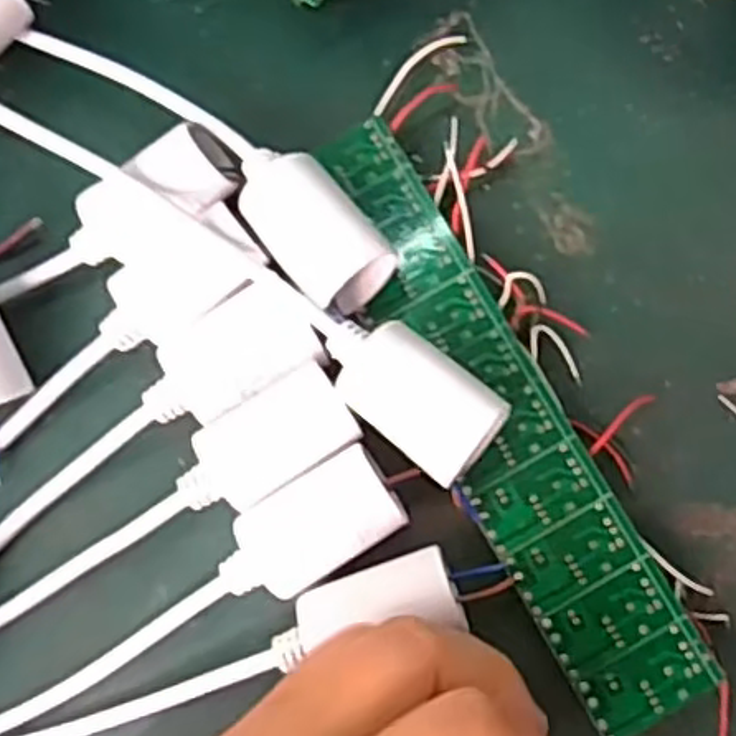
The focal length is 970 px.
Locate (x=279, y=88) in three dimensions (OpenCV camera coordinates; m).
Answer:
(-0.029, -0.096, 0.344)

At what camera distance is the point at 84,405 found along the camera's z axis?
0.316m

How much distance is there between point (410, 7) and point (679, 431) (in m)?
0.179

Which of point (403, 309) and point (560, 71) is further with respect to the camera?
point (560, 71)

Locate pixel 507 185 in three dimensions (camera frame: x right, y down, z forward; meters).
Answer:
(0.048, -0.062, 0.327)

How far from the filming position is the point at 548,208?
323 mm

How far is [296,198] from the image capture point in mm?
296

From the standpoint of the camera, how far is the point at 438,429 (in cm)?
27.2

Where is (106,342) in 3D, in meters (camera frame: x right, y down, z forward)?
(-0.078, -0.007, 0.310)

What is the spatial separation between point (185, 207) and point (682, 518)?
0.179 meters

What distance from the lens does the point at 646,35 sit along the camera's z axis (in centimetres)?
34.0

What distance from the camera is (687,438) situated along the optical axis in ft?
0.974

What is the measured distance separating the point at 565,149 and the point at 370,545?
15.1 cm

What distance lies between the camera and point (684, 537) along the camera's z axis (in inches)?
11.37

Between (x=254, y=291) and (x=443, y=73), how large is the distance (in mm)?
109

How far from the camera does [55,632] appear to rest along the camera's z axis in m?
0.301

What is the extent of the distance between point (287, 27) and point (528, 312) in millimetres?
139

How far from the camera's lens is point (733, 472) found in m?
0.292

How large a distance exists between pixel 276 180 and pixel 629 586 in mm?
159
